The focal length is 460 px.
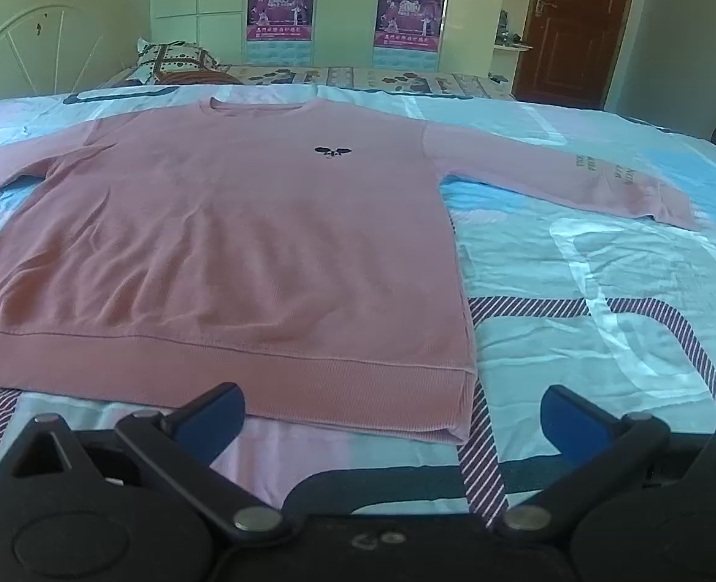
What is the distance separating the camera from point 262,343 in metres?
0.31

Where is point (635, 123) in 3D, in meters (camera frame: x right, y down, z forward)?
(0.575, -0.353, 0.784)

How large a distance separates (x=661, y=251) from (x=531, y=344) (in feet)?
0.81

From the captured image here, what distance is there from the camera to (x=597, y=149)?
0.63 m

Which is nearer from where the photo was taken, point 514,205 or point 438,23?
point 514,205

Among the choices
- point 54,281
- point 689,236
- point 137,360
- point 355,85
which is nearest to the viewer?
point 137,360

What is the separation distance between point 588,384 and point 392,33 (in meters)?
2.55

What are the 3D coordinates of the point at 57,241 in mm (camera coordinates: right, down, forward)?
(-297, -46, 379)

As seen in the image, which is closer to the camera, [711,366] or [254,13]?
[711,366]

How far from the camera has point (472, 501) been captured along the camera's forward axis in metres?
0.23

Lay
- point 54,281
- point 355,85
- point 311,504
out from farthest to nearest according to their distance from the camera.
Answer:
point 355,85, point 54,281, point 311,504

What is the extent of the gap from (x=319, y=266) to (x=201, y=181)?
0.19m

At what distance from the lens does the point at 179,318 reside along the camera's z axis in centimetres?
32.0

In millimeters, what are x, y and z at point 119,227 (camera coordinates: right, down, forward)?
(-232, -60, 400)

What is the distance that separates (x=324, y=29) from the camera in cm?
228.7

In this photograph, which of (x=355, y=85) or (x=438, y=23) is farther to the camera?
(x=438, y=23)

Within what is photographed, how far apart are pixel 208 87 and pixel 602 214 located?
2.203ft

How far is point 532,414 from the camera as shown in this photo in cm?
27.6

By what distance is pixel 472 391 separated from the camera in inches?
11.38

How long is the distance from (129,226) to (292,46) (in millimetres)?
2345

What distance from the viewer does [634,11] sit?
2480 mm

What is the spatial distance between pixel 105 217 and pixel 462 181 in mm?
389

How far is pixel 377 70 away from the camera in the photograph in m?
2.02
